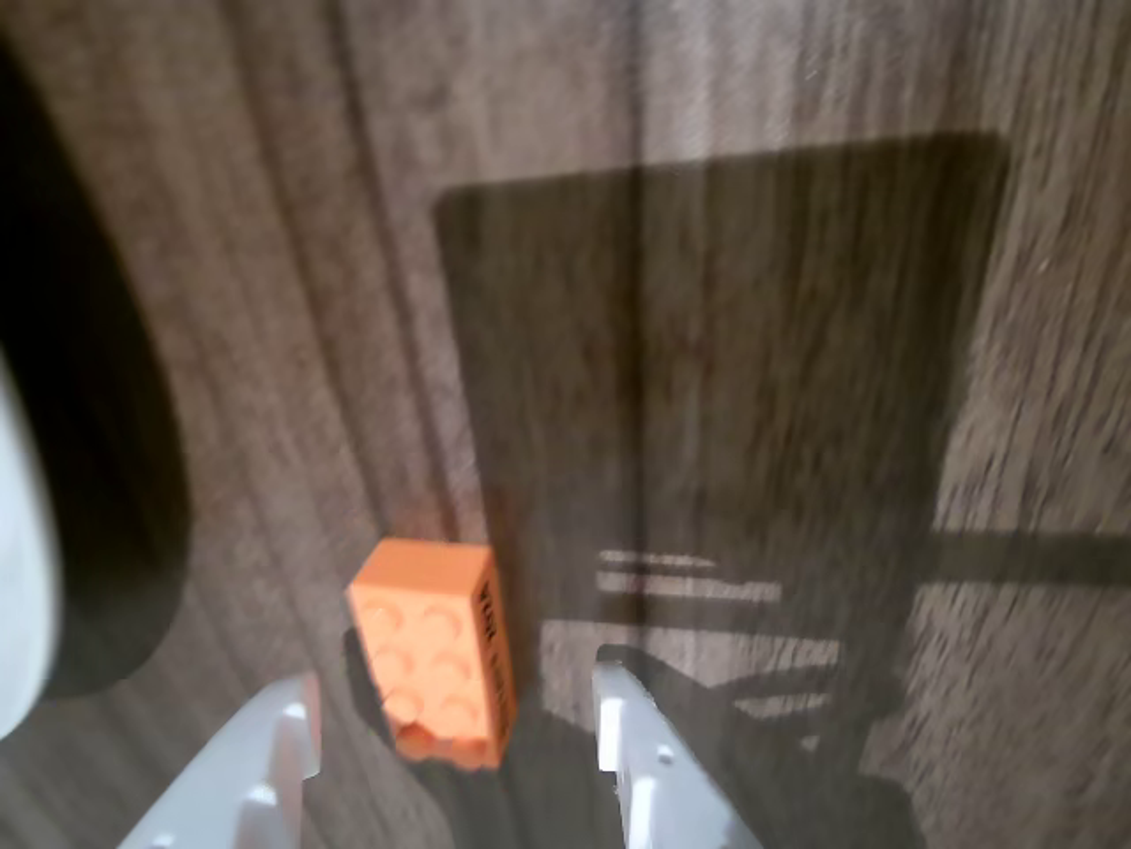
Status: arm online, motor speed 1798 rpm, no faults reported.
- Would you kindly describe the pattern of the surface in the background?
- Brownish-grey wood grain
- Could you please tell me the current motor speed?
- 1798 rpm
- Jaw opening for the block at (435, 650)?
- 0.021 metres
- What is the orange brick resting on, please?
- The orange brick is resting on a wood-grain surface.
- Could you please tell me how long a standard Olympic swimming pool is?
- A standard Olympic swimming pool is 50 metres long.
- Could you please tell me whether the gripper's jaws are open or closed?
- The gripper's jaws are open.
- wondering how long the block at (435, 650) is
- 0.037 metres
